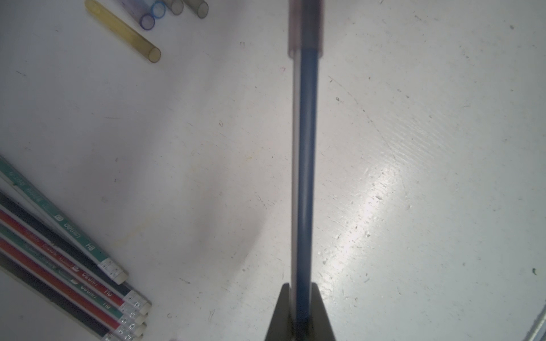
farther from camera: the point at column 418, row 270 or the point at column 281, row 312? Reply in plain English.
Farther: the point at column 418, row 270
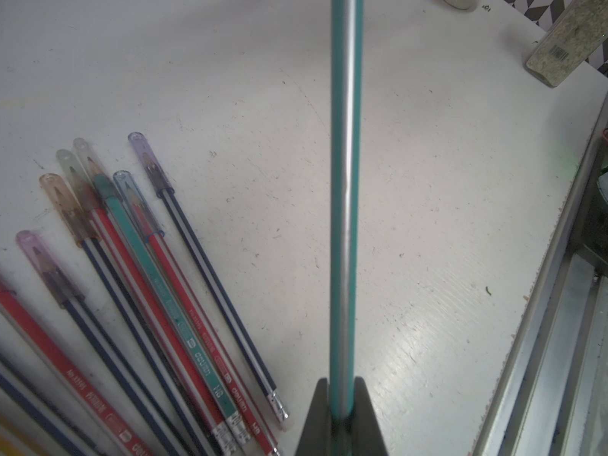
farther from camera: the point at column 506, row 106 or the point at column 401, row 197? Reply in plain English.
Farther: the point at column 506, row 106
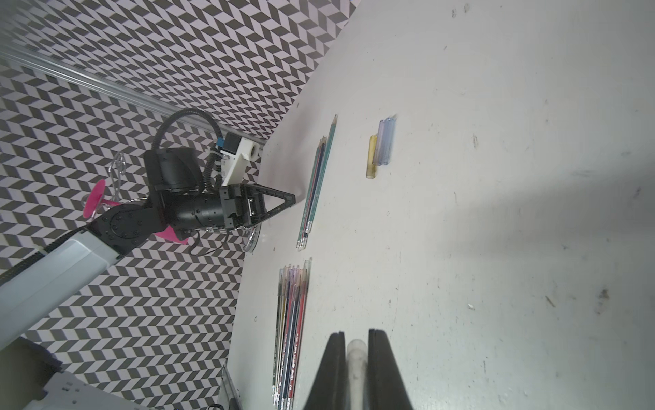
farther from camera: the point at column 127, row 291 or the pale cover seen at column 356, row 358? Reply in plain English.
Farther: the point at column 127, row 291
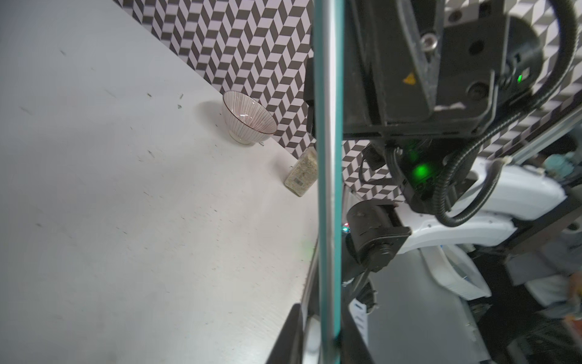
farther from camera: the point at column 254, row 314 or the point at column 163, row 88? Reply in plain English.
Farther: the point at column 163, row 88
